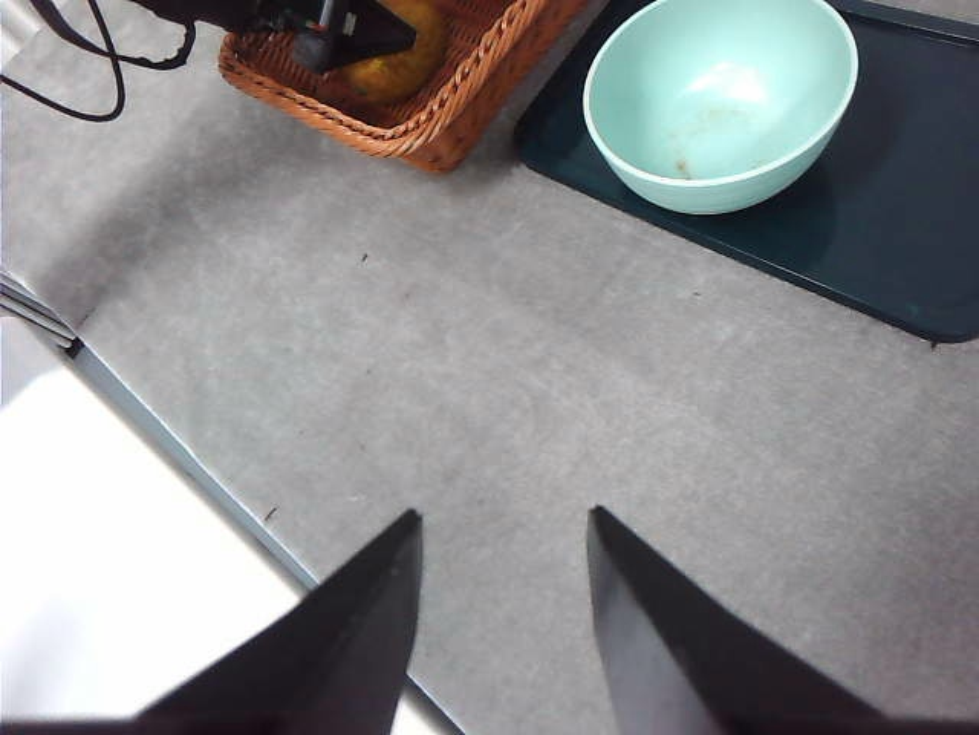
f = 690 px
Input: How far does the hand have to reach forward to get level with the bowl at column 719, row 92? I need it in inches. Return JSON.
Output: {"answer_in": 11.7}
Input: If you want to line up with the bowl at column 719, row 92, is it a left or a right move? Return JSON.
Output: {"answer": "right"}
